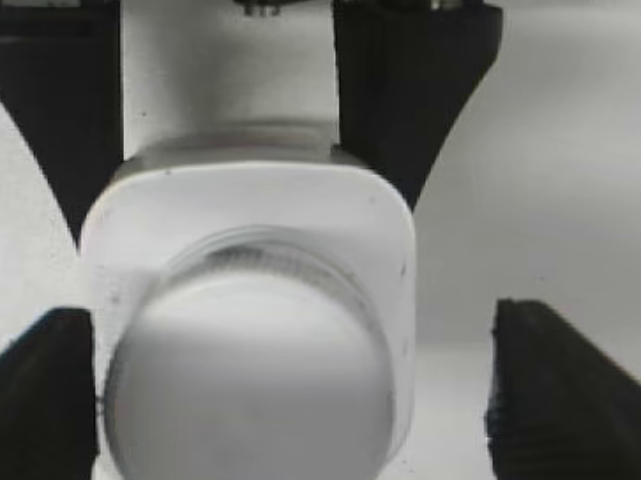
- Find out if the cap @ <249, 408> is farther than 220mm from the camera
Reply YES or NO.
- NO.
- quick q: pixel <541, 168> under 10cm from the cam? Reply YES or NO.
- NO.
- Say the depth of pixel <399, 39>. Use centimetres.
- 15.4cm.
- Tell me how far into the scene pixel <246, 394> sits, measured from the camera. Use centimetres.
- 11.4cm.
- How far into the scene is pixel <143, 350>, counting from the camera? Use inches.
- 4.4in.
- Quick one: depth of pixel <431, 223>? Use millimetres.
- 251mm.
